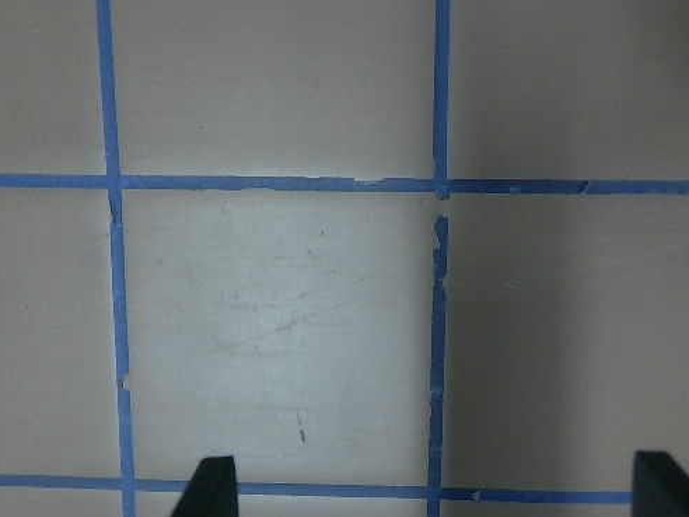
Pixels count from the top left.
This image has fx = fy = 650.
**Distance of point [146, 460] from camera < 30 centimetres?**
Nope

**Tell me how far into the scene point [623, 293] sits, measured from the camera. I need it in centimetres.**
46.9 centimetres

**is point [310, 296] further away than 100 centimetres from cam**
Nope

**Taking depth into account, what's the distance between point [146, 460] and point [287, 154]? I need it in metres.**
0.265 metres

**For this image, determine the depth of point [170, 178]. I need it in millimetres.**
480 millimetres

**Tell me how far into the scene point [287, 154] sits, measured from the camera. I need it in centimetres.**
47.0 centimetres

